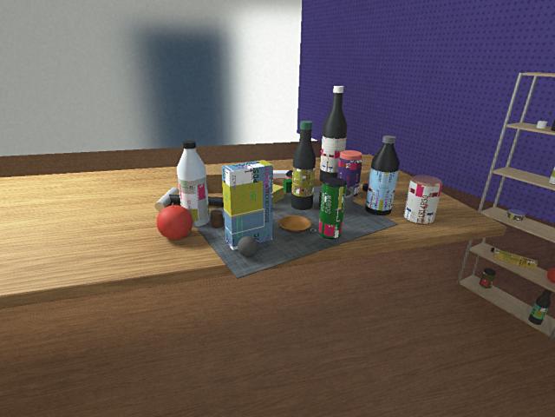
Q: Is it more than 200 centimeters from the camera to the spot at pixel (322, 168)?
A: No.
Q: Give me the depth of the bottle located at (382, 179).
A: Approx. 84.2 centimeters.
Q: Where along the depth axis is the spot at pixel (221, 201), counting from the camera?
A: Approx. 90.4 centimeters.
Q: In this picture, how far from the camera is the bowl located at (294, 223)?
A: Approx. 82.4 centimeters.
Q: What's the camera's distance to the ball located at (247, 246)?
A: Approx. 66.9 centimeters.
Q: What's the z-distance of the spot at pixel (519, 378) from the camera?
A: Approx. 151.0 centimeters.
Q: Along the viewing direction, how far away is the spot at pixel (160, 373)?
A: Approx. 150.4 centimeters.
